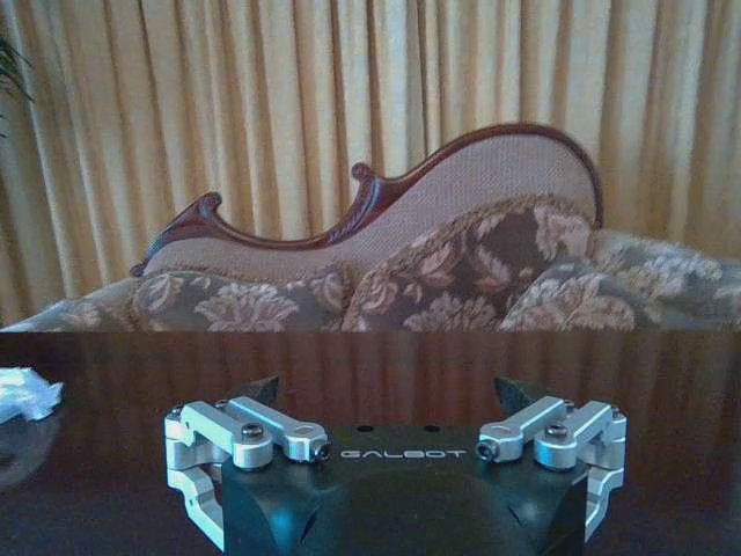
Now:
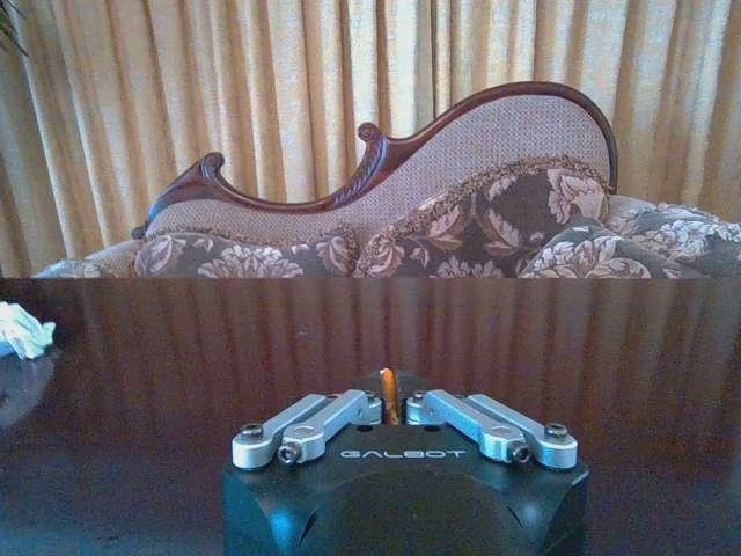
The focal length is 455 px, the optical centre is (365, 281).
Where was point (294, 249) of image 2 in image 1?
[290, 286]
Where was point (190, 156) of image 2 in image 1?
[188, 195]
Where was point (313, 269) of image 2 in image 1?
[308, 306]
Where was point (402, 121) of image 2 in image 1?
[394, 160]
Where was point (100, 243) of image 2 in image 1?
[98, 280]
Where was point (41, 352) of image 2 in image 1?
[48, 413]
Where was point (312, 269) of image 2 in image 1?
[307, 306]
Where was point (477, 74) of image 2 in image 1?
[466, 115]
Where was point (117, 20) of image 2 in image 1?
[120, 66]
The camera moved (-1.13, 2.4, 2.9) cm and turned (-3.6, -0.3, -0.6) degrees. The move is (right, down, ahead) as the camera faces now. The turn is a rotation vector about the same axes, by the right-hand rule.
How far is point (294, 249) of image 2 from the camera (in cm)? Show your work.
Same point in image 1: (290, 286)
Lens distortion: small
With the camera's turn undone = (290, 286) rotated by (3.6, 0.3, 0.6) degrees = (292, 257)
Disparity in y = 257 - 249 = 8 px, too small to triangulate
Depth by eye ~ 143.7 cm
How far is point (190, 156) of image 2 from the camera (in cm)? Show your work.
Same point in image 1: (188, 195)
Lens distortion: small
With the camera's turn undone = (188, 195) rotated by (3.6, 0.3, 0.6) degrees = (189, 163)
Disparity in y = 163 - 156 = 7 px, too small to triangulate
Depth by eye ~ 213.2 cm
